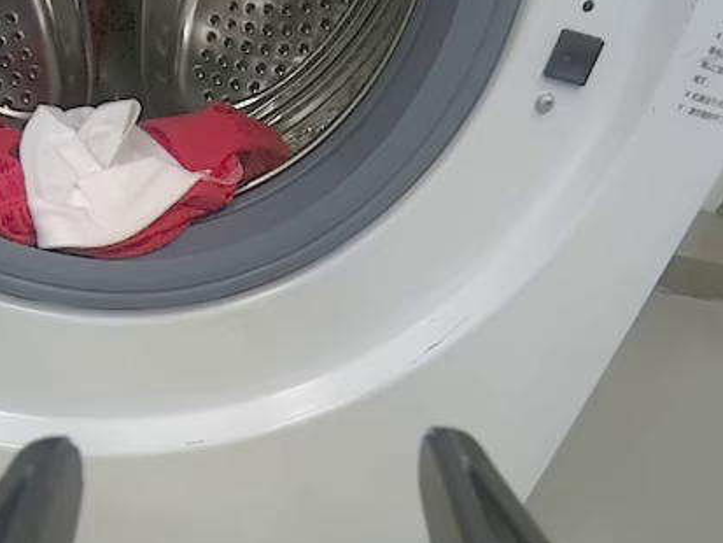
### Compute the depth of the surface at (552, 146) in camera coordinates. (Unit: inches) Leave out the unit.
16.8

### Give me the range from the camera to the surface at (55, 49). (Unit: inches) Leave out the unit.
27.0

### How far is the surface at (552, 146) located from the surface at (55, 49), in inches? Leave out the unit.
17.4

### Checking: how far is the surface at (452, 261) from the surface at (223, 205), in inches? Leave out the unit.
4.9

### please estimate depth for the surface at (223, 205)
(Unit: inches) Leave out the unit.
17.9

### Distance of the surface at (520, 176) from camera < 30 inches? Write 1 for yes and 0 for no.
1

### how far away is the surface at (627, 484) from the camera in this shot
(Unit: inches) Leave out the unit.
38.8

